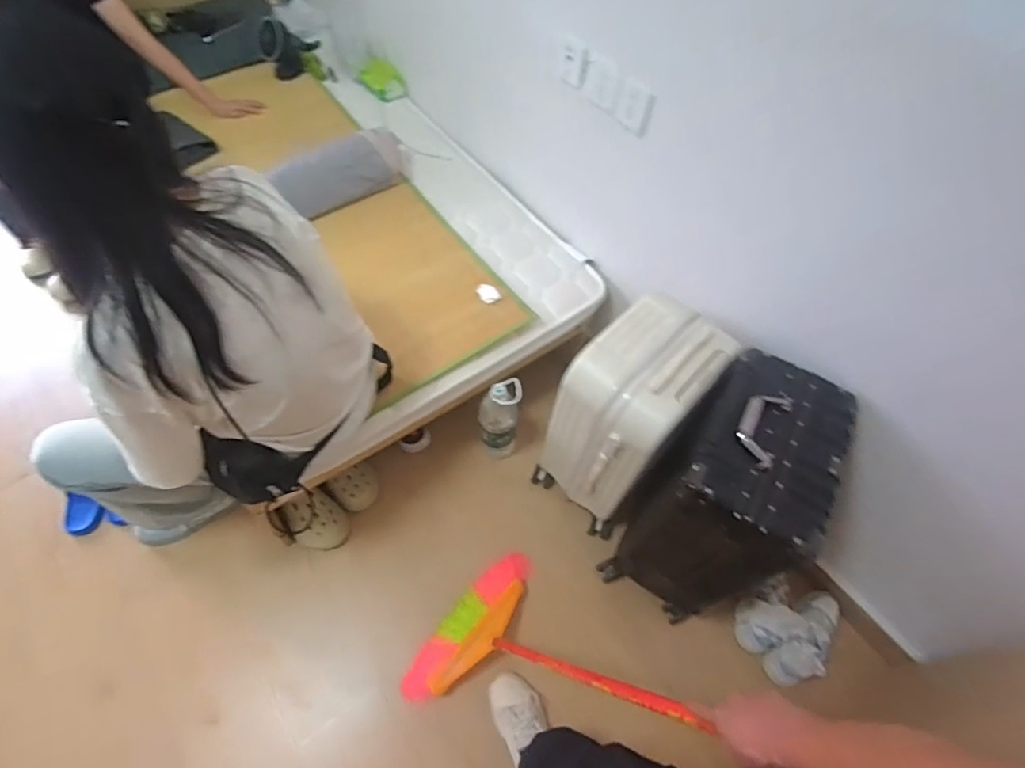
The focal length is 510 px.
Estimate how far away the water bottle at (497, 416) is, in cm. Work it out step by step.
Opposite edges: (513, 377), (500, 457)
Real span ~ 23.6 cm
Span in the image = sqrt((513 - 500)**2 + (457 - 377)**2) = 81 px
Distance from the camera = focal length * real span / span in the image = 510 * 23.6 / 81 = 148.6 cm
